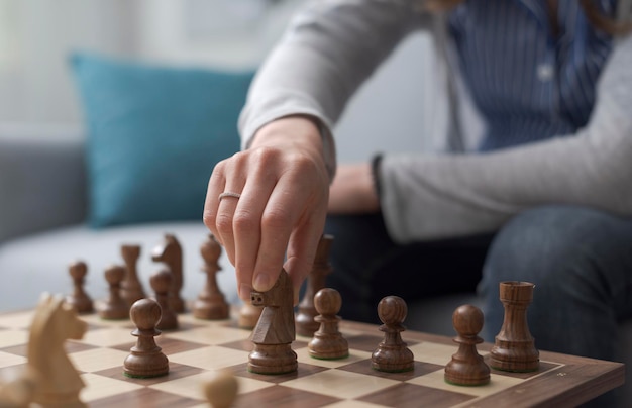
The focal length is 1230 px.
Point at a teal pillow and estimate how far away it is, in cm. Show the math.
Location: (153, 136)
Opposite edges: (97, 227), (194, 70)
Apparent size = sqrt((194 - 97)**2 + (227 - 70)**2) = 185 px
True size ~ 43.0 cm
Distance = focal length * true size / apparent size = 1230 * 43.0 / 185 = 285.9 cm
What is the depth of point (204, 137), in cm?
281.8
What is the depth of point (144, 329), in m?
1.48
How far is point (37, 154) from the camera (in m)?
2.86
